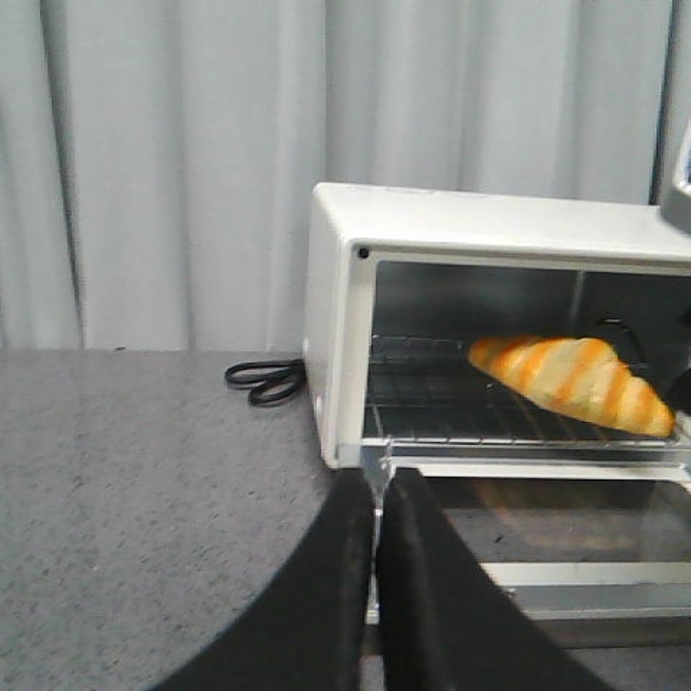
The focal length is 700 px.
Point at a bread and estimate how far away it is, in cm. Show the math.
Position in the image: (576, 377)
Edges: (472, 346), (659, 399)
Size in pixels = √((659 − 472)² + (399 − 346)²) = 194 px
True size ≈ 14.4 cm
Depth = focal length × true size / size in pixels = 700 × 14.4 / 194 = 52.0 cm
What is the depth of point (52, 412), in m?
0.599
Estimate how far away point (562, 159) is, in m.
0.757
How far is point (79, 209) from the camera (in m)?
0.680
